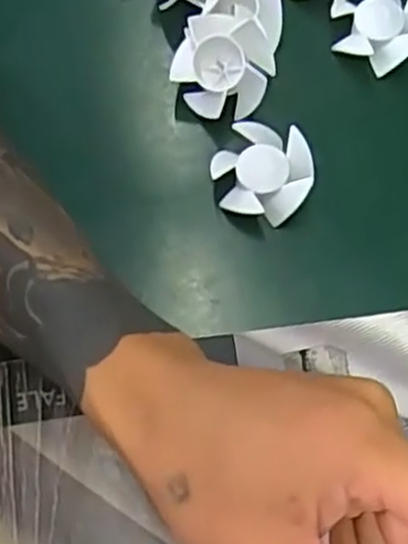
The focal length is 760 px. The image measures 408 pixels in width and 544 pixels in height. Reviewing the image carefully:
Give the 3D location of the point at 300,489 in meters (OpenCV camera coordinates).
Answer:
(0.027, 0.060, 0.203)

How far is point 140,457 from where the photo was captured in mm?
230

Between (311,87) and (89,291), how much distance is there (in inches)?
6.90

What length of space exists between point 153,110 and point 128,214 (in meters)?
0.058

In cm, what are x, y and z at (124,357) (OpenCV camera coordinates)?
(-2.5, 2.8, 24.8)

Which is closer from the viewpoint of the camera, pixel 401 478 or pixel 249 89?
pixel 401 478

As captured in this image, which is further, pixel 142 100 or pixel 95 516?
pixel 142 100

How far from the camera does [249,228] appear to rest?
0.354m

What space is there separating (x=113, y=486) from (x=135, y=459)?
0.086m

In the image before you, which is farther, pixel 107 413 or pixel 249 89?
pixel 249 89

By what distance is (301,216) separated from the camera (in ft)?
1.173

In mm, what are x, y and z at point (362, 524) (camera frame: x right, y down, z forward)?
(51, 81, 233)

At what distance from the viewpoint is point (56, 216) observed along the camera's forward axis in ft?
0.959

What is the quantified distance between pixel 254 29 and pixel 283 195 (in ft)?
0.250

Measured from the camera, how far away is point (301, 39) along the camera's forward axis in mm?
386

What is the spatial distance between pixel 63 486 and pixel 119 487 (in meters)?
0.023

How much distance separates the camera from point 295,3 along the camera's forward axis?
0.386m

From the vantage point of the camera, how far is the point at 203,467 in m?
0.217

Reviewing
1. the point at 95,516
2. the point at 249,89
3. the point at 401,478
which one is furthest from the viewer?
the point at 249,89

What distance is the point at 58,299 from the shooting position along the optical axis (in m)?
0.264

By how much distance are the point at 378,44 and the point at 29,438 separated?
0.798 ft

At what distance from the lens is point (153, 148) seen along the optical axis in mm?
370

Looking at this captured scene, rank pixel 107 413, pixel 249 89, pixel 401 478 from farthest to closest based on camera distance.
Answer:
1. pixel 249 89
2. pixel 107 413
3. pixel 401 478
